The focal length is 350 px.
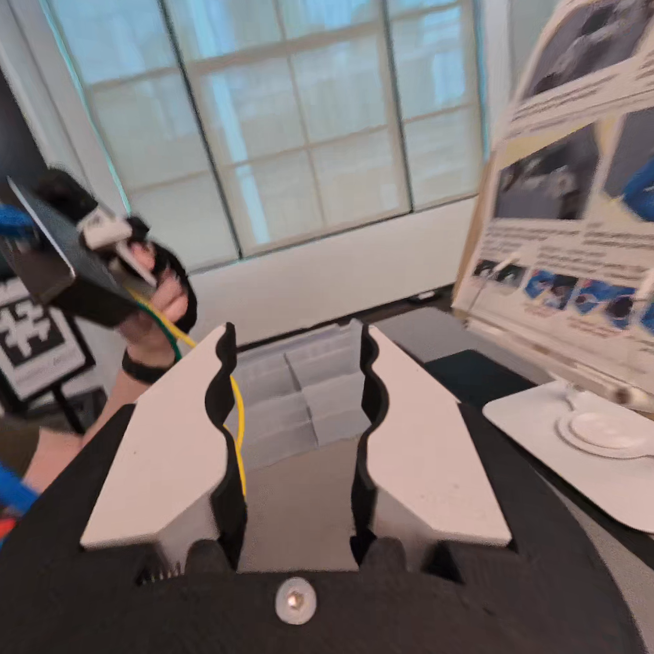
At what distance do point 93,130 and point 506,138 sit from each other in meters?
3.002

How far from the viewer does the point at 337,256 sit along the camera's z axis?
123.31 inches

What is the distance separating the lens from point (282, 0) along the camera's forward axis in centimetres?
265.5

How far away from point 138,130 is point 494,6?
278.4cm

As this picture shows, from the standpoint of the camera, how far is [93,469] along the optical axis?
0.226ft

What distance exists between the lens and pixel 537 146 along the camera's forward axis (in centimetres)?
39.0

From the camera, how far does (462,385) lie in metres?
0.573

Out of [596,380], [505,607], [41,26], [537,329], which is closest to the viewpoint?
[505,607]

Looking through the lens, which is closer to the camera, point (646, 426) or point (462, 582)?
point (462, 582)

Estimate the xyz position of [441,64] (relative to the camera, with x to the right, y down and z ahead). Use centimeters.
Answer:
(86.9, -202.8, 303.3)

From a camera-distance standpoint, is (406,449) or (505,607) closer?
(505,607)

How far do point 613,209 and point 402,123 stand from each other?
10.391 ft

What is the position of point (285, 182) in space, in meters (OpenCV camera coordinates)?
(-0.359, -1.147, 2.944)

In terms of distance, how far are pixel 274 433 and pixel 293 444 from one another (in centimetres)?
3.6

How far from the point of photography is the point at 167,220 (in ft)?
9.125

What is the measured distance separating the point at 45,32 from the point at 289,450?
325.6 centimetres

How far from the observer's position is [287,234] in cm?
304.5

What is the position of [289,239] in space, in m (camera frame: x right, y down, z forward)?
(-0.343, -0.720, 3.058)

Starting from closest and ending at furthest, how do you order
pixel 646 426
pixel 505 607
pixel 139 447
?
1. pixel 505 607
2. pixel 139 447
3. pixel 646 426

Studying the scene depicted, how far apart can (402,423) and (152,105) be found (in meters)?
3.237

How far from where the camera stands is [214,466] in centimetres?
7.2

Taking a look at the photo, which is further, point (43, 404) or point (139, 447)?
point (43, 404)

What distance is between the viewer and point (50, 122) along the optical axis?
227.3 centimetres
